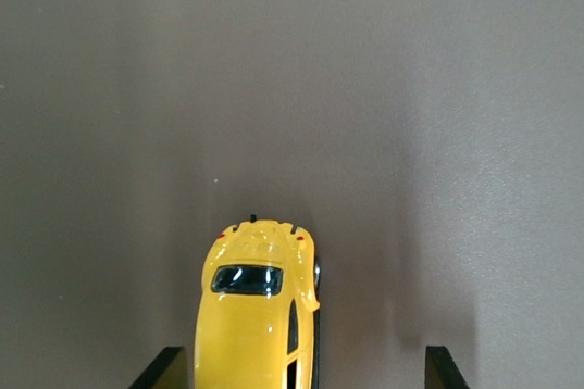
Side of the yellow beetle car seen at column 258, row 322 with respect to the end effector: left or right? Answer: Left.
